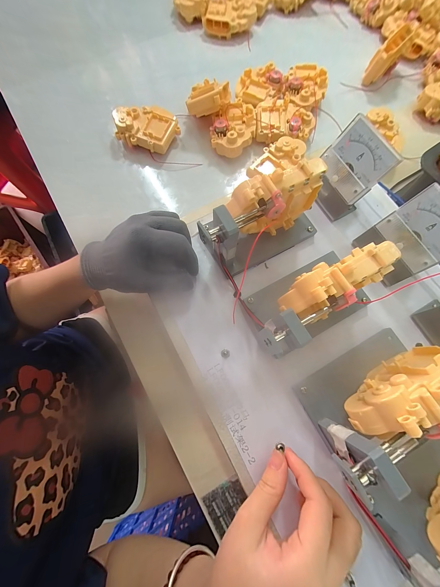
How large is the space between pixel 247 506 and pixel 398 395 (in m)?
0.14

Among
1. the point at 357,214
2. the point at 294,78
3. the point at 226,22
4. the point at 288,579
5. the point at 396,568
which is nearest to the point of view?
the point at 288,579

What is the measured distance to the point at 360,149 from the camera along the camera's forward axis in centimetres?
22.9

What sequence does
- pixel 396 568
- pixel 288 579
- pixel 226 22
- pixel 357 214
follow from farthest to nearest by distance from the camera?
pixel 226 22
pixel 357 214
pixel 396 568
pixel 288 579

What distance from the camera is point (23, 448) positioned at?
0.21m

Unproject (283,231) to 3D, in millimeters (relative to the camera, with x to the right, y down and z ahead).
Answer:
(72, -70, 259)

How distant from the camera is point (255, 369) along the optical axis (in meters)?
0.23

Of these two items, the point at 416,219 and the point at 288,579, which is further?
the point at 416,219

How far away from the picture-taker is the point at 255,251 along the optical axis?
9.96 inches

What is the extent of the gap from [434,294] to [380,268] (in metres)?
0.14

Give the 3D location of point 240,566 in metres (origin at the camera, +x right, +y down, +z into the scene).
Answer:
(0.014, 0.184, 0.152)

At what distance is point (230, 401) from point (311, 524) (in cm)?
9.9

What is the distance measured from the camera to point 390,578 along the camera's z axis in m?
0.18

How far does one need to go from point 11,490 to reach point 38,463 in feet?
0.08

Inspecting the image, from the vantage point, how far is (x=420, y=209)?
0.21m

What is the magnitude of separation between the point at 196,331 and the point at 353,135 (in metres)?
0.26

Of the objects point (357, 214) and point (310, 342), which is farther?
point (357, 214)

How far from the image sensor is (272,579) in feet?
0.47

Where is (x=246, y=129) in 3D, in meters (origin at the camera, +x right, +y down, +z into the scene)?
(0.043, -0.266, 0.366)

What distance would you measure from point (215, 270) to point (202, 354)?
0.09 m

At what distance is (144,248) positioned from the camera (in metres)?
0.21

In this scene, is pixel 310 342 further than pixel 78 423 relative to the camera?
No

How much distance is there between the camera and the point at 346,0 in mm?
501
